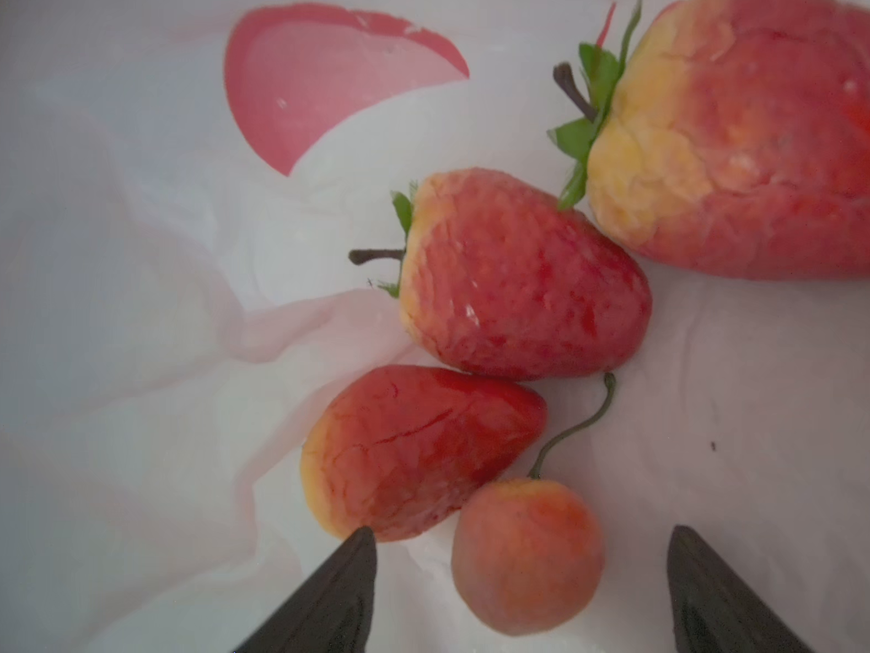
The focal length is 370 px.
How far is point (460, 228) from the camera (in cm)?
8.7
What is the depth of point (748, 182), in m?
0.062
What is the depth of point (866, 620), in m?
0.081
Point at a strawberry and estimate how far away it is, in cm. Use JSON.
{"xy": [520, 278], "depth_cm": 8.7}
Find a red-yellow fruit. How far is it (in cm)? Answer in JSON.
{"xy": [417, 449], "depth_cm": 9.3}
